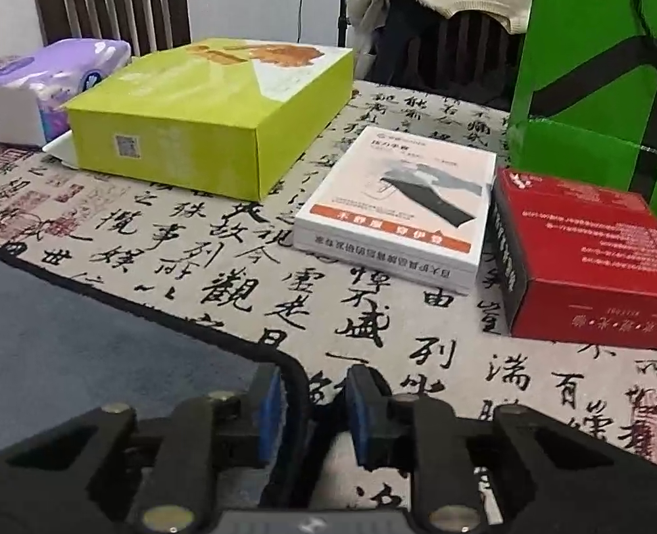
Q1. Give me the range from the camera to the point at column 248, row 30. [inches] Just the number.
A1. 52.2

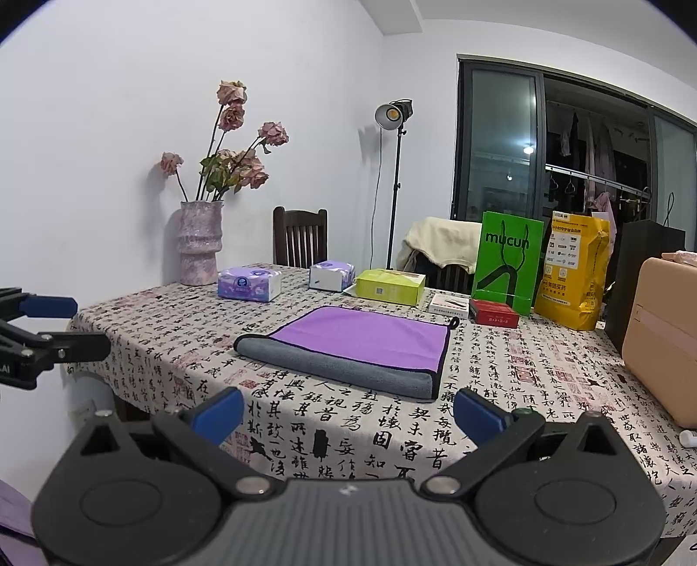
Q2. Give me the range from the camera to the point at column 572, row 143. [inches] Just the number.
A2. 98.4

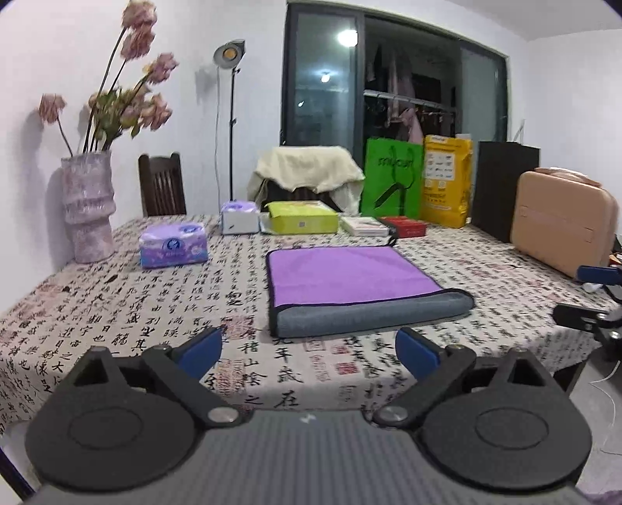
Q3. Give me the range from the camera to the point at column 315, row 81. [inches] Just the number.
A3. 81.8

